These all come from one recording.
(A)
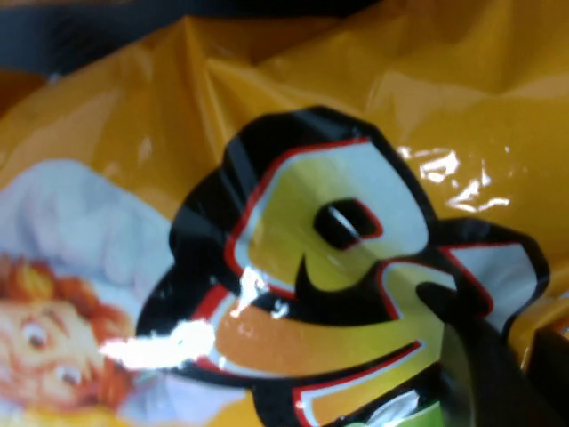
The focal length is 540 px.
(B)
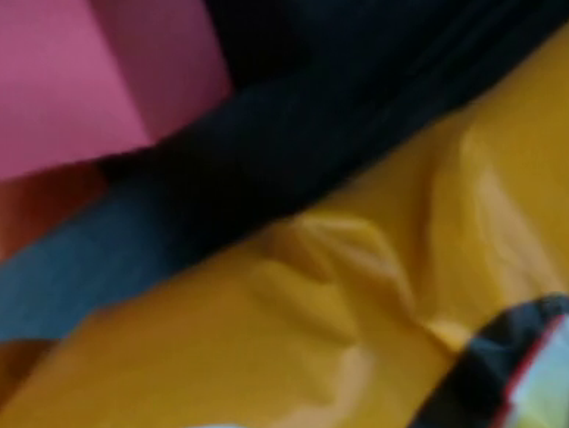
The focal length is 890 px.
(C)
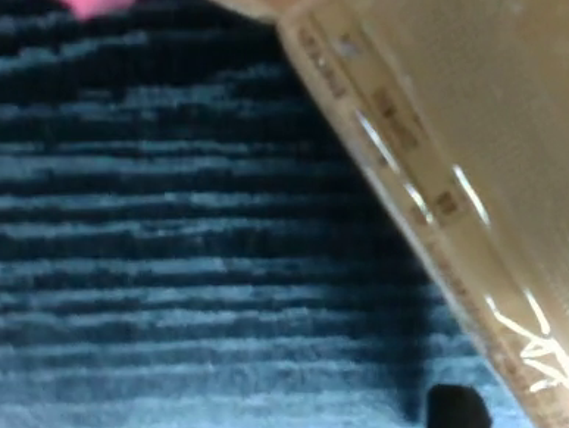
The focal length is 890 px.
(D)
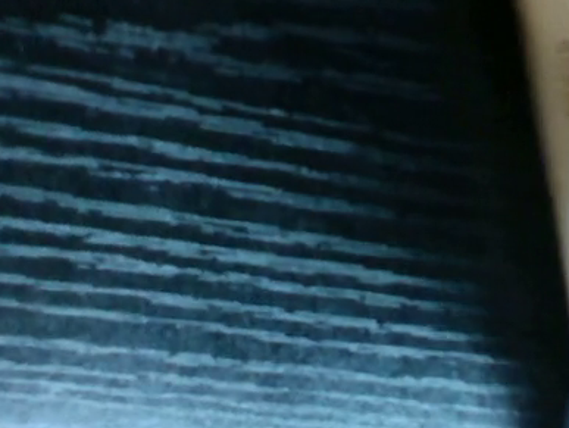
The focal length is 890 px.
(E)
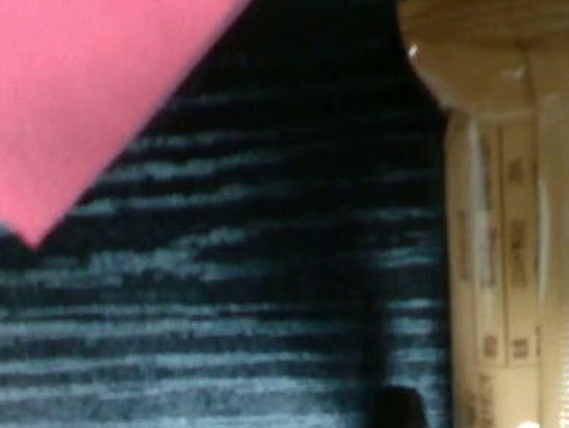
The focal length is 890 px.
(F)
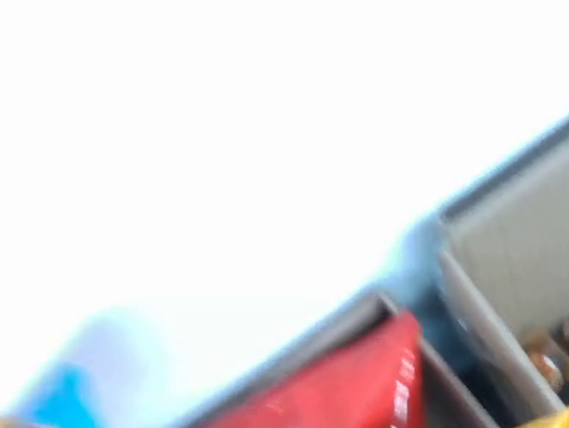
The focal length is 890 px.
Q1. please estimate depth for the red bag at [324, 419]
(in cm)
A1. About 40 cm

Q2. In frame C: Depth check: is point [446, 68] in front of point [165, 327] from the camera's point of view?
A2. Yep

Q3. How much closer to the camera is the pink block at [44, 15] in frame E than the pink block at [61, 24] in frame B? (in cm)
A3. 6 cm

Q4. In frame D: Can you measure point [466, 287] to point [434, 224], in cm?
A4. About 1 cm

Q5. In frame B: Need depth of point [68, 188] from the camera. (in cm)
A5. About 19 cm

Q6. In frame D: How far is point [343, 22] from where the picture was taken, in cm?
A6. About 12 cm

